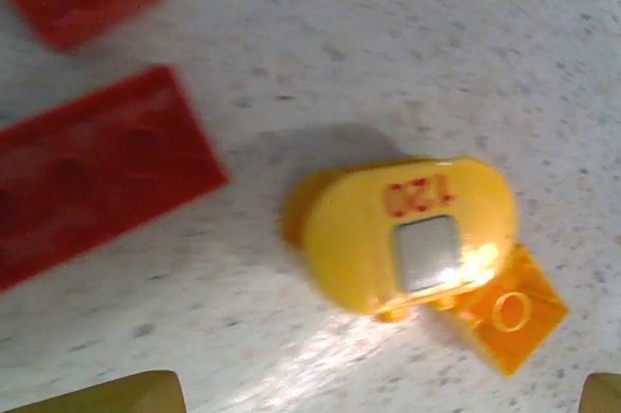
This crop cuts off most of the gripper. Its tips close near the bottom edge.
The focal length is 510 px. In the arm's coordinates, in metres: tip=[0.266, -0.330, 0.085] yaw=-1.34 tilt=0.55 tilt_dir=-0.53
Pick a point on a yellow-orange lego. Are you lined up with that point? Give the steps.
Yellow-orange lego: pixel (396, 236)
Where the gripper would land: (291, 304)
Error right in the picture: about 0.020 m
Error up in the picture: about 0.024 m
Picture right, in the arm's axes = (cos(yaw), sin(yaw)) = (cos(-1.34), sin(-1.34)) = (0.229, -0.973)
Picture up, in the arm's axes = (-sin(yaw), cos(yaw)) = (0.973, 0.229)
Move = error right * picture right + error up * picture up = 0.020 * (0.229, -0.973) + 0.024 * (0.973, 0.229) = (0.028, -0.014) m
New position = tip + move = (0.266, -0.330) + (0.028, -0.014) = (0.294, -0.344) m
Distance to move = sqrt(0.028^2 + (-0.014)^2) = 0.031 m
Lined up (within 0.02 m)? 0.031 >= 0.02, so no
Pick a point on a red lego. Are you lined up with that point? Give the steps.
Red lego: pixel (63, 180)
Where the gripper would land: (291, 304)
Error right in the picture: about -0.057 m
Error up in the picture: about 0.039 m
Picture right, in the arm's axes = (cos(yaw), sin(yaw)) = (cos(-1.34), sin(-1.34)) = (0.229, -0.973)
Picture up, in the arm's axes = (-sin(yaw), cos(yaw)) = (0.973, 0.229)
Move = error right * picture right + error up * picture up = -0.057 * (0.229, -0.973) + 0.039 * (0.973, 0.229) = (0.025, 0.064) m
New position = tip + move = (0.266, -0.330) + (0.025, 0.064) = (0.291, -0.266) m
Distance to move = sqrt(0.025^2 + 0.064^2) = 0.069 m
Lined up (within 0.02 m)? 0.069 >= 0.02, so no
